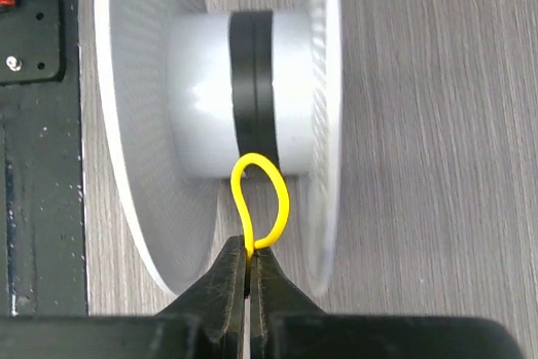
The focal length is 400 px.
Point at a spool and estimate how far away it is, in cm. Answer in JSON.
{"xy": [205, 88], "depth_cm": 16.6}
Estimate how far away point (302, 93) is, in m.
0.164
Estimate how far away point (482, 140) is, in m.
0.294
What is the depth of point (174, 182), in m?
0.168
